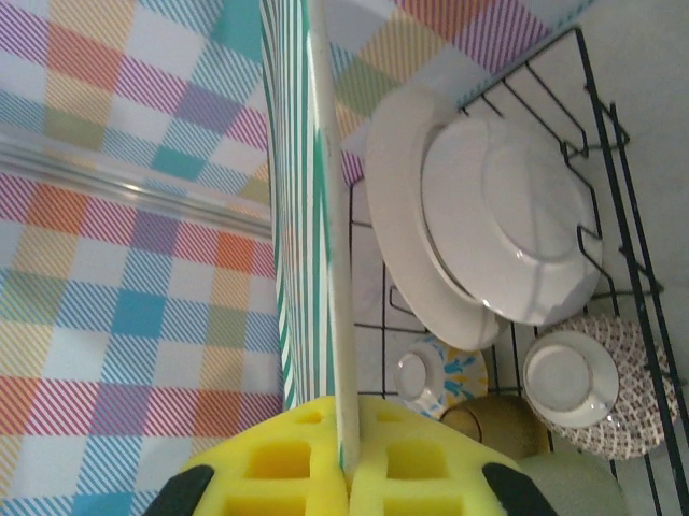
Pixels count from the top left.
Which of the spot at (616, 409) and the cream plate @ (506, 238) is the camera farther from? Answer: The cream plate @ (506, 238) sits farther back.
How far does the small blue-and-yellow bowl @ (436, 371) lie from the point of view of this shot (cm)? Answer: That's 44.5 cm.
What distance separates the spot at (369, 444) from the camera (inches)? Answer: Somewhere near 2.7 in.
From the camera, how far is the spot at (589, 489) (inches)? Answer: Approximately 12.0 in.
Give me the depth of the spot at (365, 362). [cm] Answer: Estimated at 66.9 cm.
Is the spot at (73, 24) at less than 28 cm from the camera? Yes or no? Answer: no
